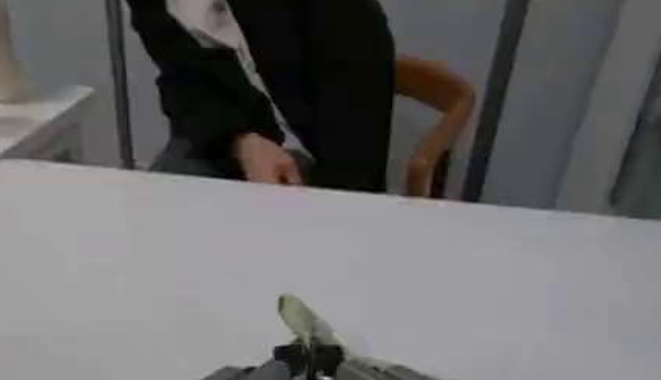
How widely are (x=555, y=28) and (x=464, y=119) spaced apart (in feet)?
2.80

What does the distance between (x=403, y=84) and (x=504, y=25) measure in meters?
0.57

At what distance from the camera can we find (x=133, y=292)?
33.7 centimetres

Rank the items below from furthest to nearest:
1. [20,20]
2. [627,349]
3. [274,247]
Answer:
[20,20] > [274,247] > [627,349]

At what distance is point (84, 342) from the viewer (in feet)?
0.95

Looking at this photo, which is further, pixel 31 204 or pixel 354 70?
pixel 354 70

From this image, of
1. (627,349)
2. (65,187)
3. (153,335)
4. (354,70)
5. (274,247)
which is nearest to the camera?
(153,335)

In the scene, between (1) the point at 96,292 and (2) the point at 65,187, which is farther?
(2) the point at 65,187

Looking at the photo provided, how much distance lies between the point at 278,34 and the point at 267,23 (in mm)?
25

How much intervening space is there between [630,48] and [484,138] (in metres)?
0.46

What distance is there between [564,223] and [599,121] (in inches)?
51.49

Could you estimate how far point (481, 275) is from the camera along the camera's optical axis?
0.41 metres

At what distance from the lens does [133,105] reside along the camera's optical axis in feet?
5.88

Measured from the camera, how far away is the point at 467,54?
1.70 m

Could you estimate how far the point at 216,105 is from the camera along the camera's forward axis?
0.87 meters

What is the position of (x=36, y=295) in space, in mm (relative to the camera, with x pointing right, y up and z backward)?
(-199, -71, -321)

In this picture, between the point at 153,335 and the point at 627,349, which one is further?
the point at 627,349

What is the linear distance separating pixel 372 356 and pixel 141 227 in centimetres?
22.3

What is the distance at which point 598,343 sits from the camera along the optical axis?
34.6 cm

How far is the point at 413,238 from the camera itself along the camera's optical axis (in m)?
0.45

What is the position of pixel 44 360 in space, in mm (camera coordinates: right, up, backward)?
(-165, -98, -271)

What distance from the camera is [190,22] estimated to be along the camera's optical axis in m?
0.96

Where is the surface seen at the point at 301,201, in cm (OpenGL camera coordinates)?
(-2.8, -1.2, -48.9)
